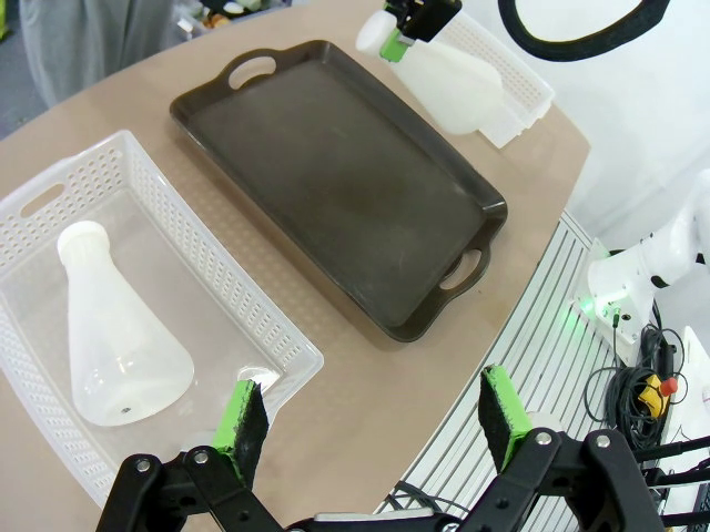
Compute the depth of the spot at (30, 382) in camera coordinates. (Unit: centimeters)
The spot at (30, 382) sits about 24 centimetres away.
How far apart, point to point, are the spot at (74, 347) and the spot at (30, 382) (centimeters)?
The distance is about 6 centimetres.
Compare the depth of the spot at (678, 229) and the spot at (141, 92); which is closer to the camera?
I'd say the spot at (141, 92).
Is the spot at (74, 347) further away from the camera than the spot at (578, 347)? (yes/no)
no
